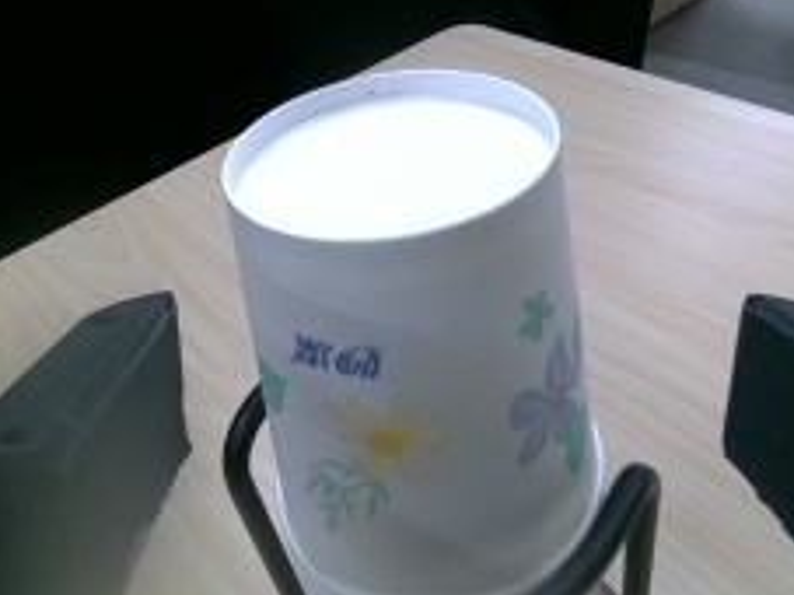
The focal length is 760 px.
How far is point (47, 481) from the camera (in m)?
0.06
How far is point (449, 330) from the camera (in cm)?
11.4
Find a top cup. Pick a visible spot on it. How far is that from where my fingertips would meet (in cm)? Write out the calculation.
Where the fingertips would meet: at (446, 333), depth ≈ 11.2 cm
Top cup: at (397, 176), depth ≈ 11.9 cm
Forward = object depth - fingertip depth = 11.9 - 11.2 = 0.7 cm
Right of the fingertips ≈ -0.7 cm
Down from the fingertips ≈ -2.4 cm
Total distance = √(forward² + right² + down²) = √(0.7² + (-0.7)² + (-2.4)²) = 2.6 cm
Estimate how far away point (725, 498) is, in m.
0.28
